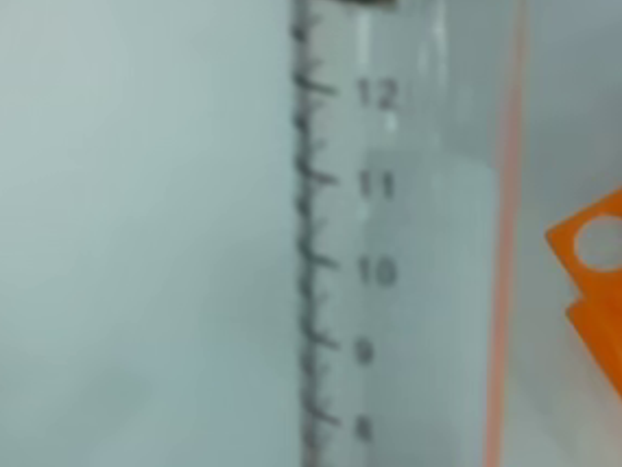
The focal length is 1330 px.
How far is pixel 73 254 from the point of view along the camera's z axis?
45.6cm

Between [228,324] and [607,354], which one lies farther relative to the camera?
[228,324]

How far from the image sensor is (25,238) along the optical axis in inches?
18.29

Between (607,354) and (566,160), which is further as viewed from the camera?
(566,160)

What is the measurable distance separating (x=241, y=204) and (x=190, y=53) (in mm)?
68

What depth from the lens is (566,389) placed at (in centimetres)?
38.6

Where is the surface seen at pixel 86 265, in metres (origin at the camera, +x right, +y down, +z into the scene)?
(-0.076, 0.011, 0.452)

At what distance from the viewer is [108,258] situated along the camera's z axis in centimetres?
45.2

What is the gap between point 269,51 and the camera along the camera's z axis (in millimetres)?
474

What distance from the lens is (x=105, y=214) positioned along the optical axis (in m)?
0.460

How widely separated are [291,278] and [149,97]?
94mm

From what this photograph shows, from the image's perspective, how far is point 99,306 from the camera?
1.456 feet

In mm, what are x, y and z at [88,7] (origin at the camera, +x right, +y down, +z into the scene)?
(-83, -84, 505)

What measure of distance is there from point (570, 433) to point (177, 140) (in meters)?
0.174

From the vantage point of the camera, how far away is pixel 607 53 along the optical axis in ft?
1.426

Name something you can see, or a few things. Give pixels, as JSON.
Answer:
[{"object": "clear barrel", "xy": [400, 330]}]

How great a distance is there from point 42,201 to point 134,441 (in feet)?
0.330
